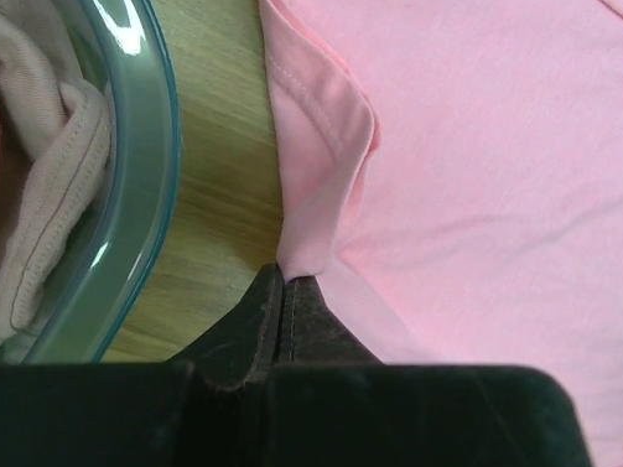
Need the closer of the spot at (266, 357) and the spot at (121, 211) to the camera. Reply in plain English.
Going with the spot at (266, 357).
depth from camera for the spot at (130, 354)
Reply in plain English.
I'd say 0.210 metres.
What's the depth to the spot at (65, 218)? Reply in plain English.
It's 0.136 metres away.
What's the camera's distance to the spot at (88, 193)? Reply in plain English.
Its depth is about 0.138 metres.
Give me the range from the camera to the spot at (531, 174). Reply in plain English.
That's 0.242 metres.
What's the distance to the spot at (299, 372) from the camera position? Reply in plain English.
Roughly 0.035 metres.
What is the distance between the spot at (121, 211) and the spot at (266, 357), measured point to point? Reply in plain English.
That's roughly 0.064 metres.
